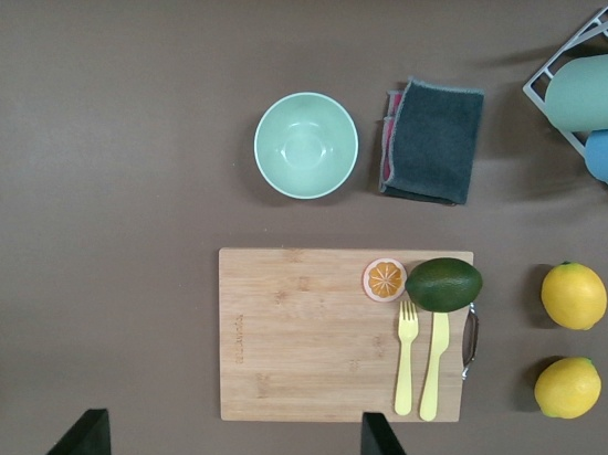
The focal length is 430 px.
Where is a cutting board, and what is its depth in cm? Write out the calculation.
Position in the image: (297, 331)
Endpoints: (343, 422), (345, 249)
Apparent size = √((345 - 343)² + (422 - 249)²) = 173 px
Actual size ≈ 23.9 cm
Depth = focal length × actual size / apparent size = 430 × 23.9 / 173 = 59.4 cm
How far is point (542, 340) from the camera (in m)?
0.580
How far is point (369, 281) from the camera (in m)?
0.552
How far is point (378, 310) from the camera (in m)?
0.561
